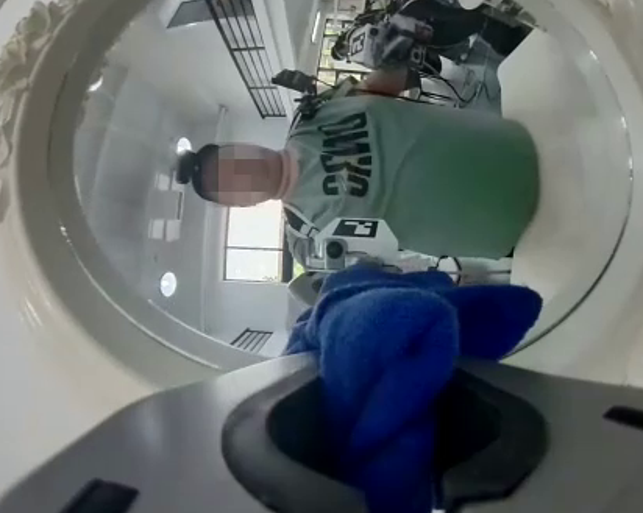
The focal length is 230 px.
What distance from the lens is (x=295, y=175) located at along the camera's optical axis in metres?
0.633

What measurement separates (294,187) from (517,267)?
66.5 cm

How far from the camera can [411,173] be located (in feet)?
1.601

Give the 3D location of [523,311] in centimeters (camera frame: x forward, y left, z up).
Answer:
(8.7, -9.5, -3.0)

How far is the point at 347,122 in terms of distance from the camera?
0.548 m

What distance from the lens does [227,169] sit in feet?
2.045

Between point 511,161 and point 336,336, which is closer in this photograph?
point 336,336

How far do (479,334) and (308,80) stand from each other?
729mm

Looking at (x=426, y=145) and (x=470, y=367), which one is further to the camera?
(x=426, y=145)

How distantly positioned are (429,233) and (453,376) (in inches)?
20.48

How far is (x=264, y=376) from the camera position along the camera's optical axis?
0.078 metres

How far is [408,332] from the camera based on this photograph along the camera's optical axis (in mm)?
70

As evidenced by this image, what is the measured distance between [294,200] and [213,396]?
61.3 centimetres

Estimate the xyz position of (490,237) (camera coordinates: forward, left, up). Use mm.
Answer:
(501, -428, 41)

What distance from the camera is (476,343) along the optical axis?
9.5 centimetres

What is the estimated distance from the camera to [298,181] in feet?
2.063

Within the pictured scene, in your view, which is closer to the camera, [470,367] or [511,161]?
[470,367]
